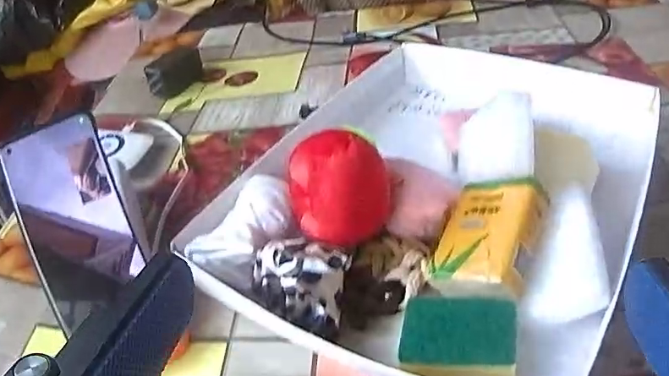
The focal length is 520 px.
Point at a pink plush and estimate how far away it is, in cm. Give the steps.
Position in the image: (422, 194)
Edges: (396, 236), (426, 168)
Size in pixels = sqrt((426 - 396)**2 + (236 - 168)**2) = 74 px
Actual size ~ 4.4 cm
Depth = focal length * actual size / size in pixels = 520 * 4.4 / 74 = 30.9 cm
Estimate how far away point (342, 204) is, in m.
0.266
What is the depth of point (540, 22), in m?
0.622
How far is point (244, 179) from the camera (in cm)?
34.0
